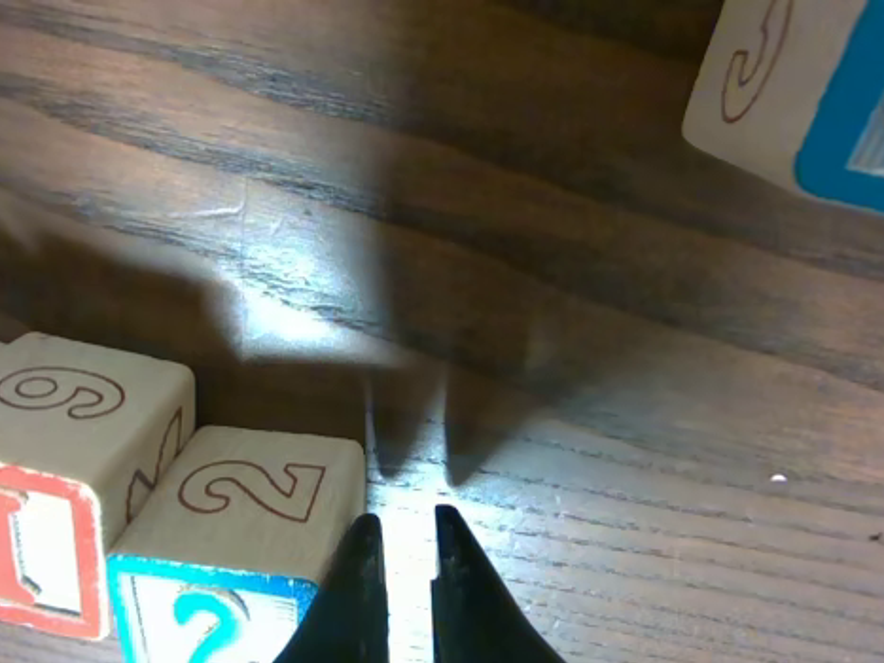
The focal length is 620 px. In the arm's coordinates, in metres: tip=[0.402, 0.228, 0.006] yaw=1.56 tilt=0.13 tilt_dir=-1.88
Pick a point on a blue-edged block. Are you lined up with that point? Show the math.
Blue-edged block: pixel (245, 646)
Going straight down, the gripper lands at: (396, 511)
Offset right in the picture ~ -0.016 m
Offset up in the picture ~ 0.000 m
Picture right, in the arm's axes = (cos(yaw), sin(yaw)) = (cos(1.56), sin(1.56)) = (0.011, 1.000)
Picture up, in the arm's axes = (-sin(yaw), cos(yaw)) = (-1.000, 0.011)
Move = offset right * picture right + offset up * picture up = -0.016 * (0.011, 1.000) + 0.000 * (-1.000, 0.011) = (0.000, -0.016) m
Goal = tip + move = (0.402, 0.228) + (0.000, -0.016) = (0.402, 0.212) m
Length of the move = sqrt(0.000**2 + (-0.016)**2) = 0.016 m
Lined up (within 0.02 m)? 0.016 < 0.02, so yes
